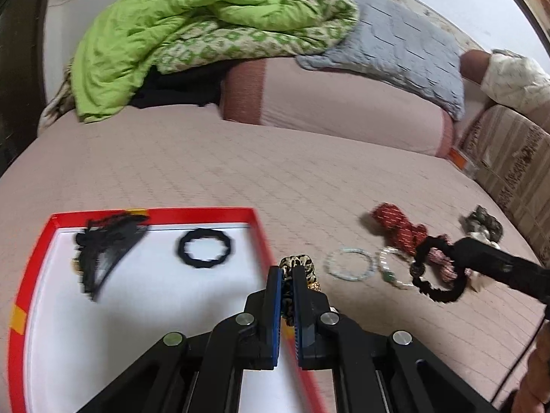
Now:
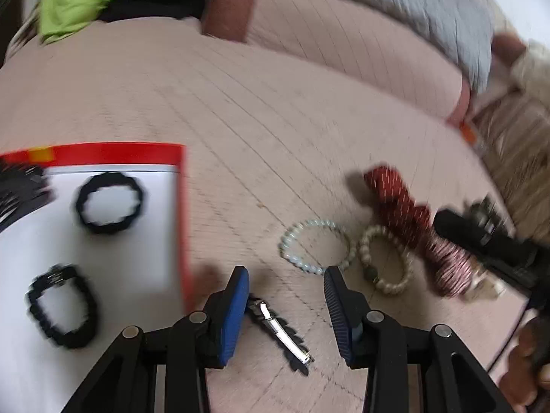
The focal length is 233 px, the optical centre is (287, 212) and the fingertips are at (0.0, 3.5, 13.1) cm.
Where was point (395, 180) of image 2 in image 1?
[396, 213]
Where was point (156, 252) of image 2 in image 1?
[247, 276]
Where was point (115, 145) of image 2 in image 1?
[200, 210]
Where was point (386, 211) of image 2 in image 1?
[393, 236]
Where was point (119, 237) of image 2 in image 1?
[217, 269]
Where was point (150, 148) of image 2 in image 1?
[228, 212]
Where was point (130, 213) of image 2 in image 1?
[223, 254]
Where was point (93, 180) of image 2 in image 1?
[189, 234]
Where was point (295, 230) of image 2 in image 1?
[333, 256]
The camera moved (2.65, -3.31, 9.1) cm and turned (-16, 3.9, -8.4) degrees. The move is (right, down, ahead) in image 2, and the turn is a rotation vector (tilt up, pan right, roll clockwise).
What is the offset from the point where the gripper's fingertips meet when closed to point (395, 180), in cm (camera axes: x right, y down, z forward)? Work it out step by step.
Same point in image 1: (396, 213)
Lens distortion: too large to triangulate
Depth by eye ≈ 21.7 cm
Right of the camera ≈ 11.1 cm
Down from the camera ≈ -3.3 cm
Offset = (right, down, depth) − fingertips = (11.1, -3.3, 21.7) − (0.0, 3.5, 13.1) = (11.1, -6.8, 8.6) cm
Is that point where the fingertips would close? no
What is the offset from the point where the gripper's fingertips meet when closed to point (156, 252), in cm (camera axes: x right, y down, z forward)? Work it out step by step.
Same point in image 1: (247, 276)
Lens distortion: too large to triangulate
Depth by eye ≈ 13.2 cm
Right of the camera ≈ -8.5 cm
Down from the camera ≈ 2.5 cm
Offset = (right, down, depth) − fingertips = (-8.5, 2.5, 13.2) − (0.0, 3.5, 13.1) = (-8.5, -1.0, 0.1) cm
Is that point where the fingertips would close? no
